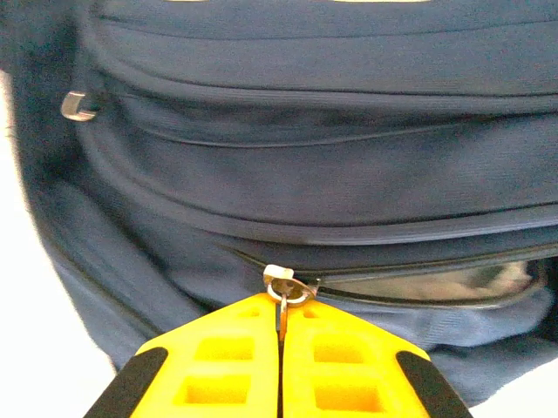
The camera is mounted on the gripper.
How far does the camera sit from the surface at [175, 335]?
The depth is 0.069 m.
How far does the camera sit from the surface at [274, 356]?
The depth is 0.062 m.
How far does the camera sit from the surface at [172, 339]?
The depth is 0.068 m.
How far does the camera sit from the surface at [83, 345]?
The depth is 0.182 m.
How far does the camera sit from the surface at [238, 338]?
The depth is 0.071 m.
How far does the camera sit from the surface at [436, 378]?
The depth is 0.056 m.
